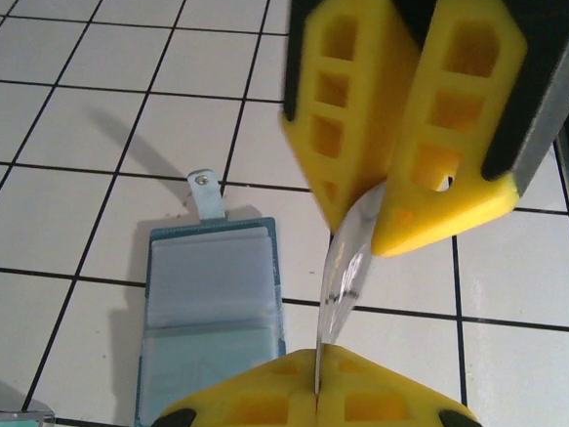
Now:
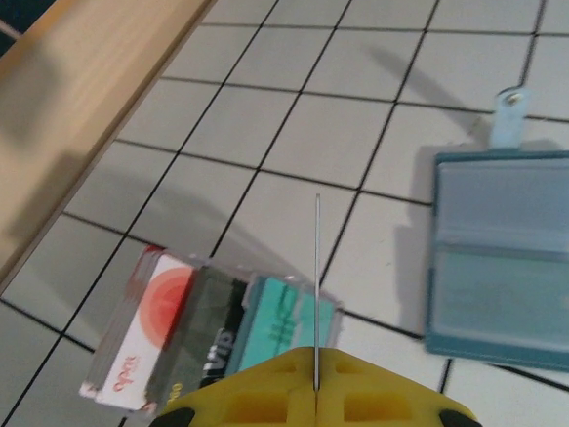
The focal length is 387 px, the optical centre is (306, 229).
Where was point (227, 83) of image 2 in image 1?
out of view
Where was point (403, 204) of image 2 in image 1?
[120, 286]
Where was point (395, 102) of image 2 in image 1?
[116, 173]
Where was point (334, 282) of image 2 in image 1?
[46, 389]
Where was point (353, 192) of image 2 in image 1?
[69, 281]
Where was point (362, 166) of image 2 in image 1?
[80, 251]
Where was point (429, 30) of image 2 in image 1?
[153, 93]
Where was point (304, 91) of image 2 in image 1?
[17, 162]
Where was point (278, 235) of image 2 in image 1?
out of view
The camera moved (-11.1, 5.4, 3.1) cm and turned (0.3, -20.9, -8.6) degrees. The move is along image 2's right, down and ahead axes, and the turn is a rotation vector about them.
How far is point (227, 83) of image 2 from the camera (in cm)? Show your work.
Same point in image 1: out of view, so can't triangulate
Depth by eye ≈ 43.4 cm
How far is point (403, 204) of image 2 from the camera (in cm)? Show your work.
Same point in image 1: (120, 286)
Lens distortion: small
Corrected for the turn = (120, 286) rotated by (-0.3, 20.9, 8.6) degrees = (267, 267)
Parallax in x = 267 - 403 = -136 px
Pixels from centre = 267 - 306 = -39 px
Depth = (focal length · move right - pixels from centre · move ahead) / parallax = (387 · (-11.1) - (-39) · 3.1) / (-136) = (-4295.7 - (-120.9)) / (-136) = -4174.8 / (-136) = 30.7 cm
